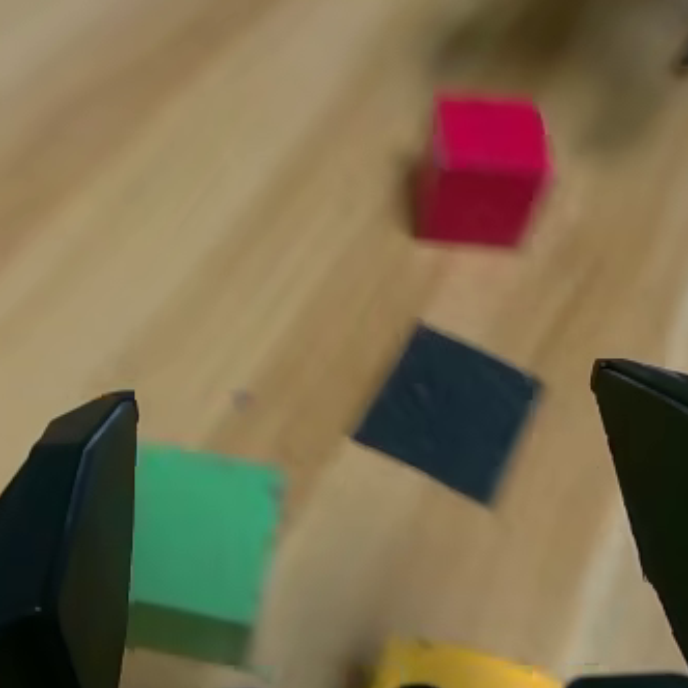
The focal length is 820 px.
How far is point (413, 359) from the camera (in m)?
0.275
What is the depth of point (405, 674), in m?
0.180
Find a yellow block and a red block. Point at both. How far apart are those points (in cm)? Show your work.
Yellow block: pixel (471, 678), depth ≈ 18.0 cm
Red block: pixel (485, 175), depth ≈ 27.9 cm
Gap across the image ≈ 13.8 cm
Depth gap = 27.9 − 18.0 = 9.9 cm
Total distance = √(gap across the image² + depth gap²) = √(13.8² + 9.9²) = 17.0 cm
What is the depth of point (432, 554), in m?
0.236
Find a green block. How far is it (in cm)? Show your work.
Pixel: (206, 506)
Edge pixels: (178, 654), (214, 454)
Apparent size = √((214 − 178)² + (654 − 454)²) = 203 px
Physical size ≈ 5.2 cm
Depth = focal length × physical size / apparent size = 820 × 5.2 / 203 = 21.0 cm
